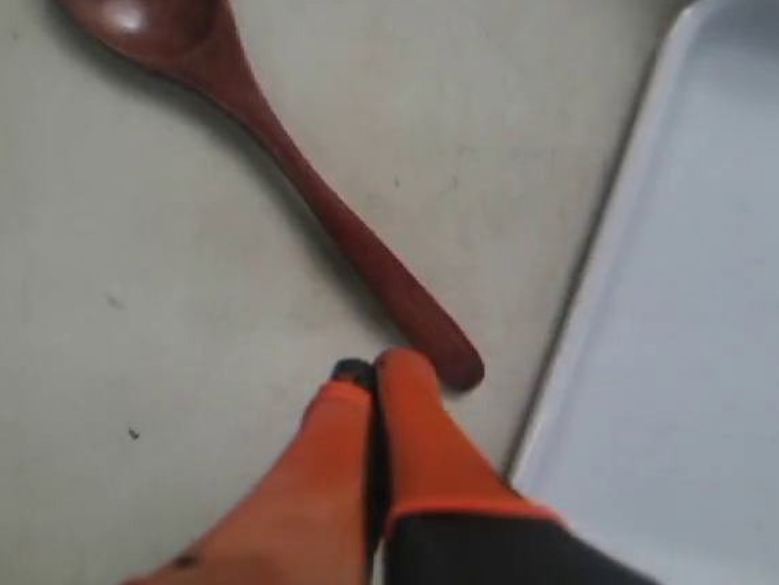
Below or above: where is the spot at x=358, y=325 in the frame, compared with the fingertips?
Above.
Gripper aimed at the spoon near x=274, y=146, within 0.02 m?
No.
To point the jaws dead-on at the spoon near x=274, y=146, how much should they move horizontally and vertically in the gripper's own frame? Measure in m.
0.027 m left, then 0.029 m up.
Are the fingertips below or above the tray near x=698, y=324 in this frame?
Below.
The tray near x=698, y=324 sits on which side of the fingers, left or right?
Right.
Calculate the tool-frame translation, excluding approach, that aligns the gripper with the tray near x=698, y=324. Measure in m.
0.107 m right, then 0.033 m down.
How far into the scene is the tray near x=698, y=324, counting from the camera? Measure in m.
0.221 m.
